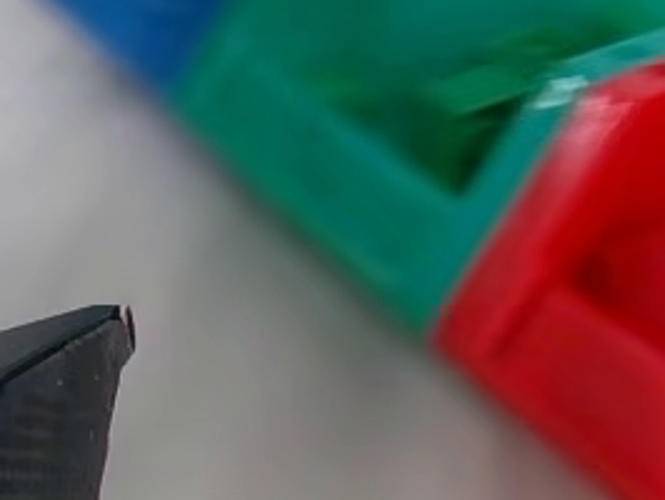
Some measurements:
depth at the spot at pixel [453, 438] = 23.0 cm.
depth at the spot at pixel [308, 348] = 25.7 cm.
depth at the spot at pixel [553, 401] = 20.5 cm.
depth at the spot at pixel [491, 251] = 21.0 cm.
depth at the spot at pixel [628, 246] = 21.6 cm.
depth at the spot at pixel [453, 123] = 28.4 cm.
